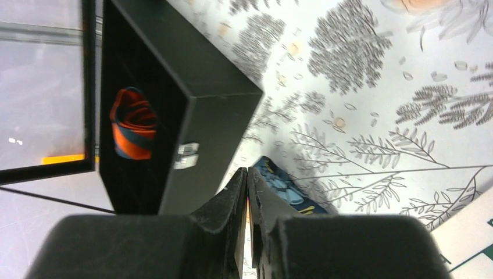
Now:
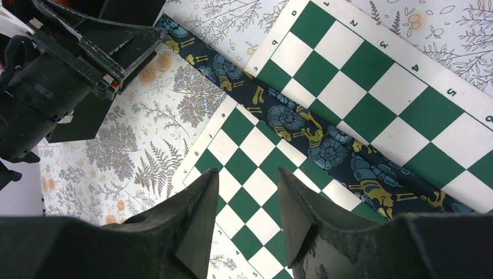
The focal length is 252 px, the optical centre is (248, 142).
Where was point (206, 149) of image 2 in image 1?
out of view
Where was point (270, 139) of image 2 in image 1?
out of view
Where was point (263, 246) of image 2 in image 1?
out of view
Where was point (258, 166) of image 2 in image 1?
out of view
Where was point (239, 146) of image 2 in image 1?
out of view
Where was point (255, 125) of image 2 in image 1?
out of view
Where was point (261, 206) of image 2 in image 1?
out of view
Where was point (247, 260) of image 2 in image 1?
out of view
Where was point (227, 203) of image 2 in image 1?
out of view
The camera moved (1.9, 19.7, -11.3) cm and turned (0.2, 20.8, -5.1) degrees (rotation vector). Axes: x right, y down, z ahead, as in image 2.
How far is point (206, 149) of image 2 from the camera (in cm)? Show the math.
Same point in image 1: out of view, so can't triangulate
Depth ≈ 35.8 cm
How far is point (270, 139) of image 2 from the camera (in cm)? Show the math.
Same point in image 1: out of view, so can't triangulate
Depth ≈ 31.0 cm
